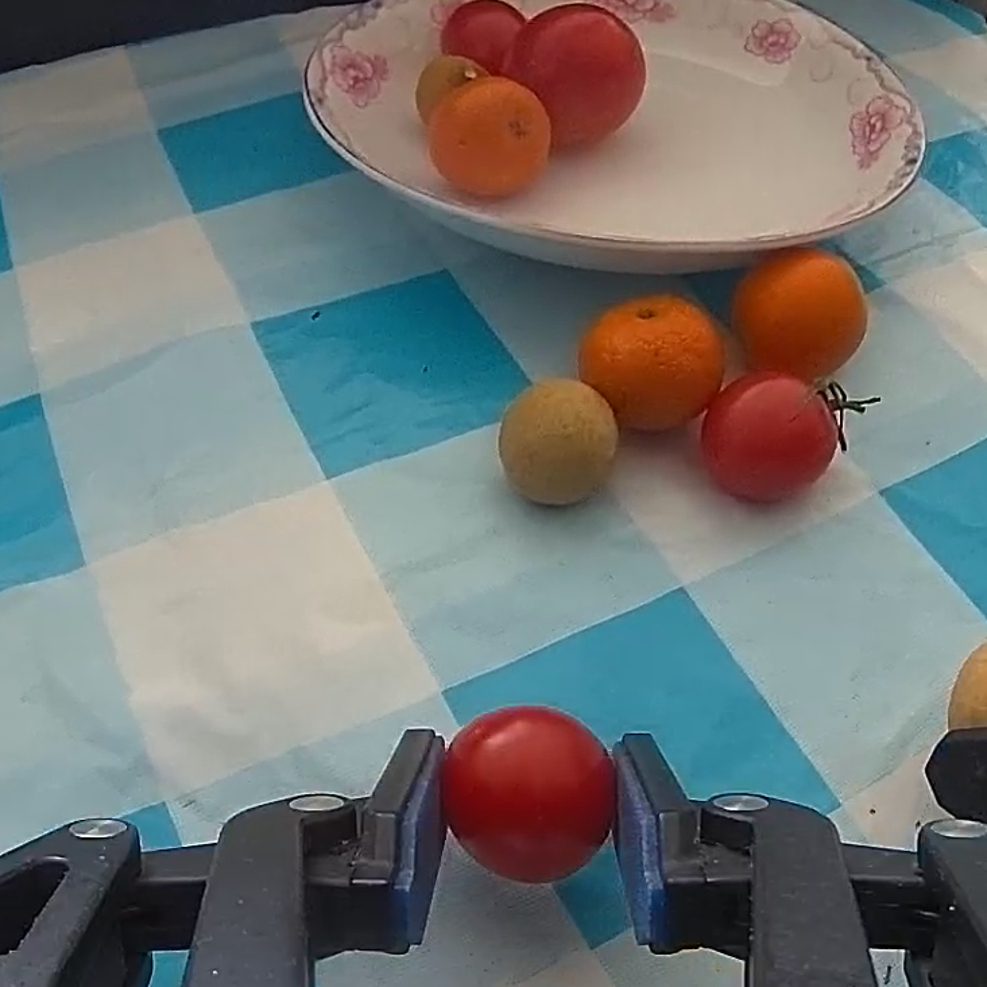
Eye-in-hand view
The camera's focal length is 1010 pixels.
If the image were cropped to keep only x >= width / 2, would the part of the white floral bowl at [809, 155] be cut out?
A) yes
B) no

B) no

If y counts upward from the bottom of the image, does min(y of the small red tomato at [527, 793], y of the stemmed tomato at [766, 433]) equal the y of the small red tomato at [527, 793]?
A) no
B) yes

B) yes

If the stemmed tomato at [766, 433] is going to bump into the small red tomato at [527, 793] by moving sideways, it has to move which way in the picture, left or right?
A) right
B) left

B) left

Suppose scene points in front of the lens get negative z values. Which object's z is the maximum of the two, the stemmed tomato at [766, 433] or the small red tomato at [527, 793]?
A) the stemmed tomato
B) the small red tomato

B) the small red tomato

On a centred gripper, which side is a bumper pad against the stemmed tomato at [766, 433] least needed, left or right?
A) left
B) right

A) left

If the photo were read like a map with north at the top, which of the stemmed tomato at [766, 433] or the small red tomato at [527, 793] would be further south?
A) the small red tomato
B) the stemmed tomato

A) the small red tomato

